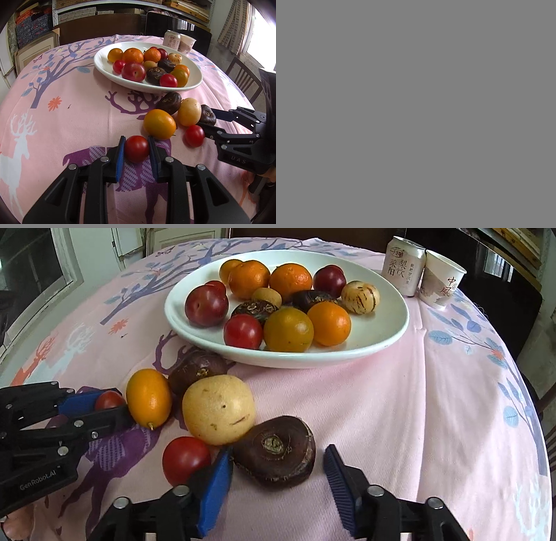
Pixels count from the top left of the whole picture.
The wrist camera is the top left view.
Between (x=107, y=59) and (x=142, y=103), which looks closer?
(x=142, y=103)

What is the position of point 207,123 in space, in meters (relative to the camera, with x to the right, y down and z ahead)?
(0.110, 0.016, 0.138)

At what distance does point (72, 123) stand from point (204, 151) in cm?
19.8

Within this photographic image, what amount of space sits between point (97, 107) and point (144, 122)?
0.078 m

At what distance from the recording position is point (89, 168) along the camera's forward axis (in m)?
0.072

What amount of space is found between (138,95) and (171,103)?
0.067 meters

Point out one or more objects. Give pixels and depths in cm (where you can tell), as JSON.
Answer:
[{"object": "wooden chair", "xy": [244, 82]}, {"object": "red cherry tomato", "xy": [137, 149], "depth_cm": 10.2}]

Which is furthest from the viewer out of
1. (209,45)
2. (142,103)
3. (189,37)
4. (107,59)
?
(209,45)

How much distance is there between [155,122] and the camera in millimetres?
113

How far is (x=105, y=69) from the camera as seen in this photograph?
0.203 m

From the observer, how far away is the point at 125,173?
0.347ft

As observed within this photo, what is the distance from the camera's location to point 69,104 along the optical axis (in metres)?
0.151

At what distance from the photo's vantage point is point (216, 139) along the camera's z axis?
0.106 m

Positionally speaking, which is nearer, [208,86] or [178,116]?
[178,116]

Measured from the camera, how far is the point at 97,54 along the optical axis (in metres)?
0.202

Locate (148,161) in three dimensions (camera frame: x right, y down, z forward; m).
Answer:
(0.014, 0.056, 0.116)

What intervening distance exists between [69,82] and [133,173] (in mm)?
206

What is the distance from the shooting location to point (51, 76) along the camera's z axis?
0.651 feet
